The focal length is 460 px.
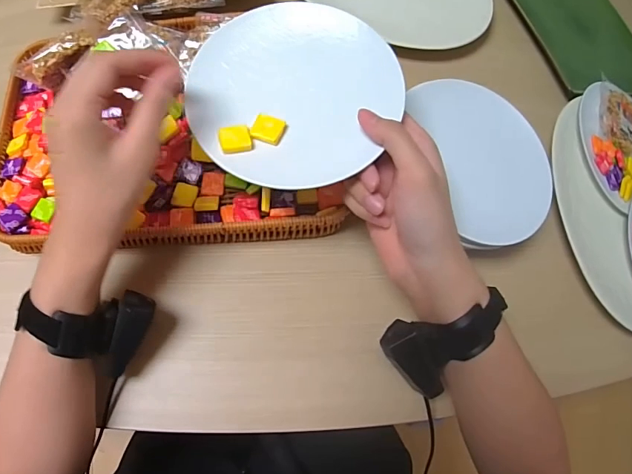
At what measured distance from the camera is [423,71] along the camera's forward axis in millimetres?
508

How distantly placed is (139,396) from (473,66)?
52.9 cm

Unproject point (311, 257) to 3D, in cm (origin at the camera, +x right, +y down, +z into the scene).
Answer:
(-0.4, 1.9, 41.8)

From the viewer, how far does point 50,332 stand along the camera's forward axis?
27.8cm

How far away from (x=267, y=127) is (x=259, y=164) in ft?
0.101

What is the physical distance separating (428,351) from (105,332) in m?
0.251

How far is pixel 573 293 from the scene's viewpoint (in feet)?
1.465

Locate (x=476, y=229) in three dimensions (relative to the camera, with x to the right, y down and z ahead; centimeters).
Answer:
(14.5, -0.7, 39.1)

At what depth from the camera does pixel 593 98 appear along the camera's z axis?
504 millimetres

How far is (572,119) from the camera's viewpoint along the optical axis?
1.659 feet

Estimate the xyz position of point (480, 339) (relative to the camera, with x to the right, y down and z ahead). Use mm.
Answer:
(135, 77, 342)

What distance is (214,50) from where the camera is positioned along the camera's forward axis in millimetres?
357

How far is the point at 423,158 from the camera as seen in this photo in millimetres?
311

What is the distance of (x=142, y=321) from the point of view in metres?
0.334

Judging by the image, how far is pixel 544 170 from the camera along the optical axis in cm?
42.2
